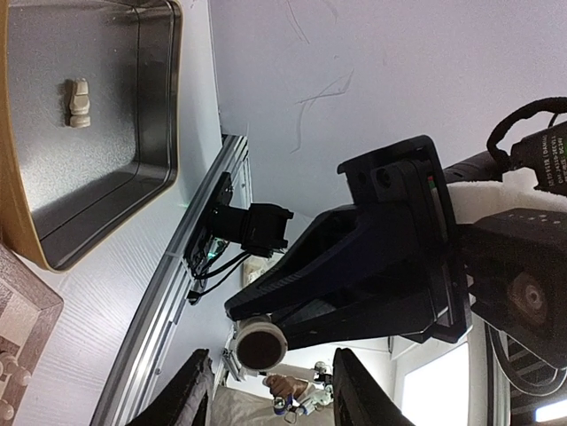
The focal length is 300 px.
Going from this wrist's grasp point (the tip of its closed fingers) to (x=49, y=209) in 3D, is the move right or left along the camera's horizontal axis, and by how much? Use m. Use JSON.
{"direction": "left", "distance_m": 0.180}

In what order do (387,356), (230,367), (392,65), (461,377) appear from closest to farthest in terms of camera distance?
(392,65)
(230,367)
(461,377)
(387,356)

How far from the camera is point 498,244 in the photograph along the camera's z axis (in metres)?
0.069

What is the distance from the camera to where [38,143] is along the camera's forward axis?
6.79 inches

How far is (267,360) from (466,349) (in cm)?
346.9

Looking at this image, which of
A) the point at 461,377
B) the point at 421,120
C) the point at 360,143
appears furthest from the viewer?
the point at 461,377

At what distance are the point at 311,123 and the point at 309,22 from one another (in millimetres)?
197

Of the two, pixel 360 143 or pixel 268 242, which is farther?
pixel 360 143

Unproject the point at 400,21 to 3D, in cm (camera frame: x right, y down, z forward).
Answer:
(18.9, -28.2, 37.1)

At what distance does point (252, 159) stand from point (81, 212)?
0.457 m

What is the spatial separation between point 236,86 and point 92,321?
0.447 metres

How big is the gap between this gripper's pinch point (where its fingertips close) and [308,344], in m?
0.022

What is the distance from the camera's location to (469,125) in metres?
0.463

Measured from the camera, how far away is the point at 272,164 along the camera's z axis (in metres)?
0.657

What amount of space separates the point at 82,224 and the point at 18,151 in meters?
0.082

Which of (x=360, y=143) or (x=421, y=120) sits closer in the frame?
(x=421, y=120)

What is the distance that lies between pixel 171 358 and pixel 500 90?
2.396 feet

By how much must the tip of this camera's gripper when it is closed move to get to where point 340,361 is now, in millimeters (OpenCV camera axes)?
(21, -5, -9)

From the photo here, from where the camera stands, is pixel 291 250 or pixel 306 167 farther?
pixel 306 167

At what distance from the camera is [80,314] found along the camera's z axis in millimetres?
243

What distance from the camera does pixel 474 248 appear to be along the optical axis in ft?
0.266

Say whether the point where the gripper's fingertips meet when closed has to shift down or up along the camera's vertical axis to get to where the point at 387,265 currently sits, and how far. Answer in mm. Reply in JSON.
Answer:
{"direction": "up", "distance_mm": 30}

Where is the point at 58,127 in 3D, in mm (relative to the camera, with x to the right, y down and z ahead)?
(-170, -63, 189)

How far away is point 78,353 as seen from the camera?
24.0cm

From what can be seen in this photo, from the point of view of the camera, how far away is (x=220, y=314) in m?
0.717

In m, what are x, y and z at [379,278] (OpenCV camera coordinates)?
(0.045, 0.030, 0.123)

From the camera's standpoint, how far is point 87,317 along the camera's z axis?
0.255m
